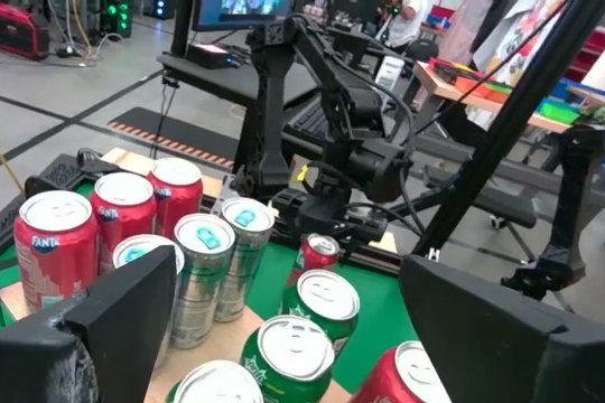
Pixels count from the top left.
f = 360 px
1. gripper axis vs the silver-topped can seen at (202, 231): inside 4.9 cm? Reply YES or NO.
NO.
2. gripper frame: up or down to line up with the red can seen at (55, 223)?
Down.
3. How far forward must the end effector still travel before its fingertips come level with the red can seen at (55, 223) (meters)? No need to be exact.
0.18 m.
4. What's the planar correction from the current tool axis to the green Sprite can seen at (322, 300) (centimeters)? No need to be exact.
Right: 5 cm, down: 12 cm.
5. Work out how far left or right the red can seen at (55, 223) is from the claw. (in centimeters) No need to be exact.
Left: 18 cm.
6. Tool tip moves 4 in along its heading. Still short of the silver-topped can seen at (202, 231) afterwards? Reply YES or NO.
YES.
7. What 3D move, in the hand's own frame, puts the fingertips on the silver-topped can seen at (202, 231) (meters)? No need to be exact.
Left: 0.06 m, down: 0.07 m, forward: 0.19 m.
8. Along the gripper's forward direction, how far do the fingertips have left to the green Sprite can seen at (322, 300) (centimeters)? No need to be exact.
16 cm.
